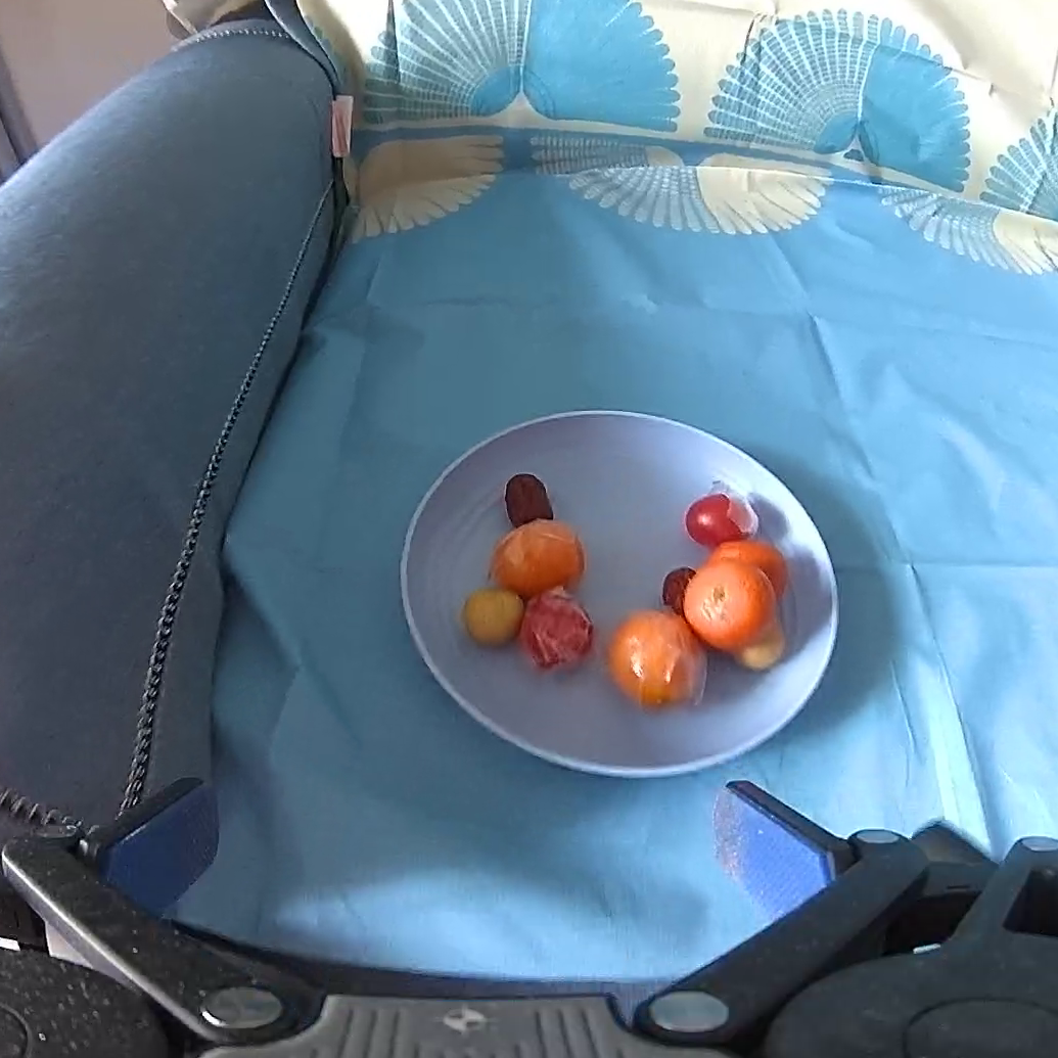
- width of the lavender plate seen at 624,738?
A: 197 mm
B: 345 mm
- A
- whats closer to the camera the blue cloth seen at 951,453 or the lavender plate seen at 624,738
A: the blue cloth
B: the lavender plate
- B
- Compute the norm of the vector from the lavender plate seen at 624,738 to the blue cloth seen at 951,453.
A: 158 mm
B: 294 mm
- B
- camera to the pale plate seen at 450,657 distance pls
A: 630 mm
B: 314 mm
- B
